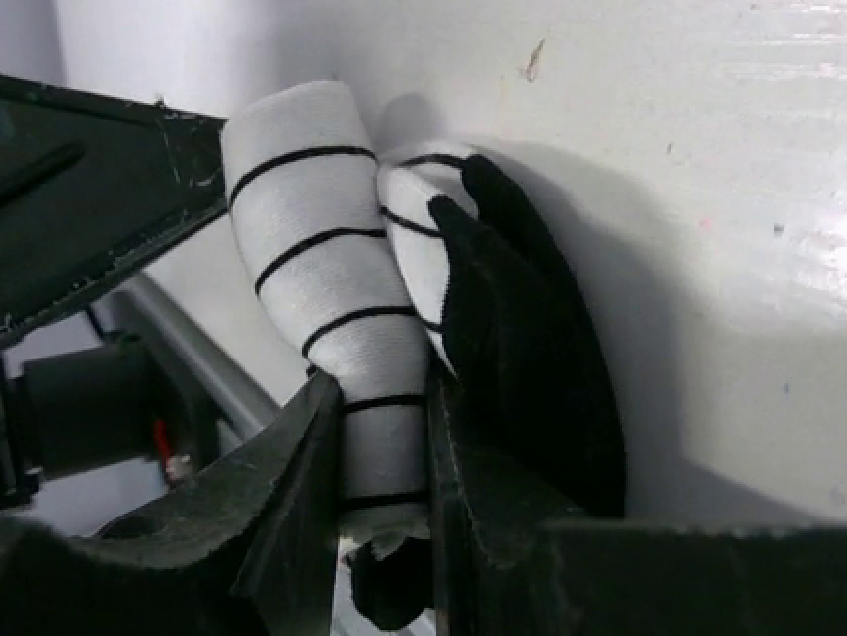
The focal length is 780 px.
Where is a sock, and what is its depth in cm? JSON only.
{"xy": [308, 226], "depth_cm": 13.4}
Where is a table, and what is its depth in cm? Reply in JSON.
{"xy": [759, 97], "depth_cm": 8.1}
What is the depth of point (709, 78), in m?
0.086
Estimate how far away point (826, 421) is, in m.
0.082
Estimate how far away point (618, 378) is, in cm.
10.7
